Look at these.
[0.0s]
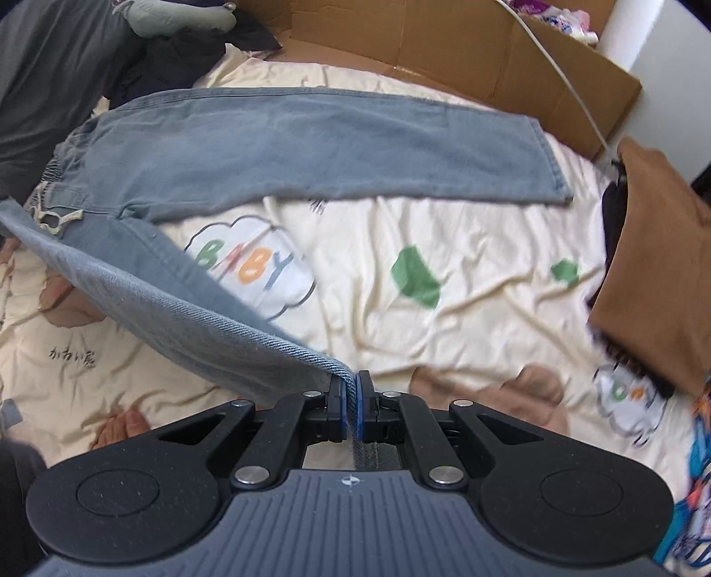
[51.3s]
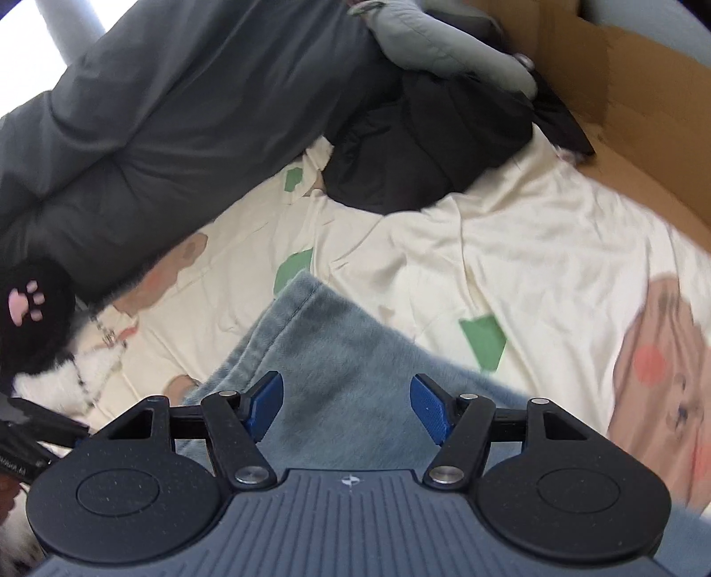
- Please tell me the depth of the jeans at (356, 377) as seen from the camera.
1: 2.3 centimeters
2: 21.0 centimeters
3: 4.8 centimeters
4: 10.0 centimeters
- 2
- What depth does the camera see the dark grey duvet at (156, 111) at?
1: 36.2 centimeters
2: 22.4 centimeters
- 1
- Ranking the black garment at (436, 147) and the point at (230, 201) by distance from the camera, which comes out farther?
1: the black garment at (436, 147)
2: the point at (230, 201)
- 2
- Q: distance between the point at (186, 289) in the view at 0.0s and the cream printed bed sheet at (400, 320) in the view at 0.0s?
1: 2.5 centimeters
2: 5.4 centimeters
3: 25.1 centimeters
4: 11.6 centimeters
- 3
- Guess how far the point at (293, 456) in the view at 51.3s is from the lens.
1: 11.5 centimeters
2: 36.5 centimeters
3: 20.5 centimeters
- 3
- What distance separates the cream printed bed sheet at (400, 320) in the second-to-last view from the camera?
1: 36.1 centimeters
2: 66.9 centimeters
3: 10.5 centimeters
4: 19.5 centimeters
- 1
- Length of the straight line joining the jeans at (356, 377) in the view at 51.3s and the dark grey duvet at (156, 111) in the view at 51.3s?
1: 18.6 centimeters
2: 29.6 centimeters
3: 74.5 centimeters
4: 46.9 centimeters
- 4
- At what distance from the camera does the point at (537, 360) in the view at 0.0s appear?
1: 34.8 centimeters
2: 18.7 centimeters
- 1
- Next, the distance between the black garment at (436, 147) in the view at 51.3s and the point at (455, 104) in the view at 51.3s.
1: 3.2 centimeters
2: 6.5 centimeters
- 2
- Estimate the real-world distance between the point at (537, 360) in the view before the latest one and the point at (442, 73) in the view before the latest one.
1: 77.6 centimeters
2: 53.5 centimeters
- 2
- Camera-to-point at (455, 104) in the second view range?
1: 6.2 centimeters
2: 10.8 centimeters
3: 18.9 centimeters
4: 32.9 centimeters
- 4
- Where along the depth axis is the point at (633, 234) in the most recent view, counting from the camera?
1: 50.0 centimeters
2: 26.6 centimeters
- 2
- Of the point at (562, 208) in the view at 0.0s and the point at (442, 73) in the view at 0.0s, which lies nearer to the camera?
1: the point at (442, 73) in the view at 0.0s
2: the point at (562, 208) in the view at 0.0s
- 2
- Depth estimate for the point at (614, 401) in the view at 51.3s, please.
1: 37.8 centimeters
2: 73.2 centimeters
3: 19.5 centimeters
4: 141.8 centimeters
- 3
